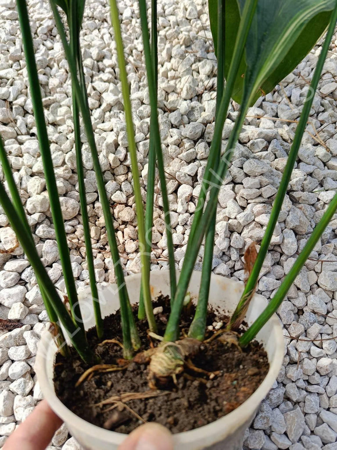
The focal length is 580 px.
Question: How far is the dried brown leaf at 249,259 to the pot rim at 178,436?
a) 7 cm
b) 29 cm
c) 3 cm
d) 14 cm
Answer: d

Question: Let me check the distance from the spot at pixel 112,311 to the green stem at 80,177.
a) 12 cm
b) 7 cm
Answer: a

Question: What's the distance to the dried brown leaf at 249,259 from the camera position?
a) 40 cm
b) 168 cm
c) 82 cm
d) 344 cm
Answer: a

